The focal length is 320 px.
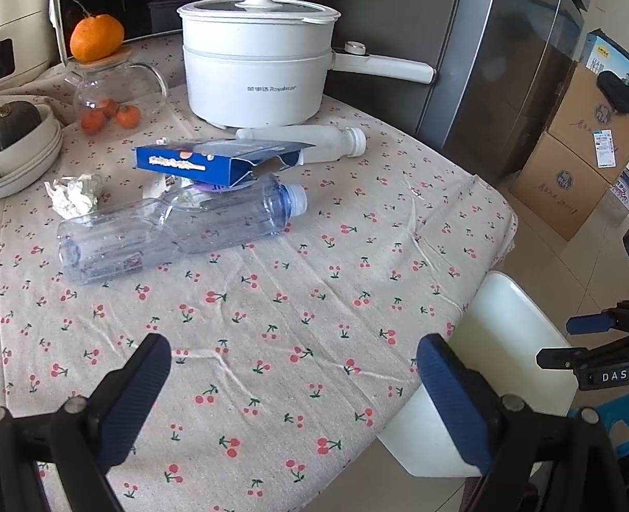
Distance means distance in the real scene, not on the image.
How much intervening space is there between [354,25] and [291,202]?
0.587 meters

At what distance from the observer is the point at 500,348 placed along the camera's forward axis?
0.425 metres

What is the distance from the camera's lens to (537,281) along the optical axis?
772 millimetres

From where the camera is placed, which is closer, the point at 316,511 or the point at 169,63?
the point at 316,511

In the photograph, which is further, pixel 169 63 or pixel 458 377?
pixel 169 63

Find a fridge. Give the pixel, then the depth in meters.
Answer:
(503, 55), 0.460 meters

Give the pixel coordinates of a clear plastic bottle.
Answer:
(172, 230)

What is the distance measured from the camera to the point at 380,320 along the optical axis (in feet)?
0.869

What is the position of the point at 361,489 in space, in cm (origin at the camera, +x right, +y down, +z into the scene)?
(8.3, 37.8, 41.1)

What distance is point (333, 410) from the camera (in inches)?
8.14

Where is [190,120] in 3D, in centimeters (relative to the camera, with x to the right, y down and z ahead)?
(-18.4, -20.5, 42.3)

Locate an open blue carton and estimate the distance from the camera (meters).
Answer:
[214,163], 0.236 meters

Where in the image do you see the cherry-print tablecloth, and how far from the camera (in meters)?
(286, 298), 0.266 meters

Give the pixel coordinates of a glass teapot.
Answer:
(115, 91)

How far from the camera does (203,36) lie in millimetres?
307

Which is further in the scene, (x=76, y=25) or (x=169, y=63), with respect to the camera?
(x=169, y=63)

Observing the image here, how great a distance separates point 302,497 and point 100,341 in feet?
0.631

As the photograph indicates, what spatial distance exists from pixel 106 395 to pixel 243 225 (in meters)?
0.220

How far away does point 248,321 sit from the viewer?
0.244 metres

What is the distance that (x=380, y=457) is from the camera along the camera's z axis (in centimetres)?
44.8

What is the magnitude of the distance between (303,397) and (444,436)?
0.640ft

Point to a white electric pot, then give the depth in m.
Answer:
(255, 70), 0.339 m

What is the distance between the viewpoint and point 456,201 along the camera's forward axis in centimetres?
38.0
